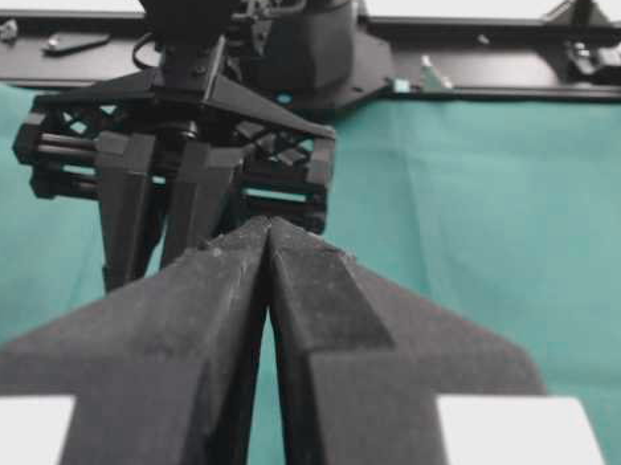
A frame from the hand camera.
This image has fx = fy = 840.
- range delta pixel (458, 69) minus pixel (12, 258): 0.249 metres
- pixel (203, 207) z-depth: 0.310 metres
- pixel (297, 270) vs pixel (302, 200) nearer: pixel (297, 270)
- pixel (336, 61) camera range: 0.739 metres
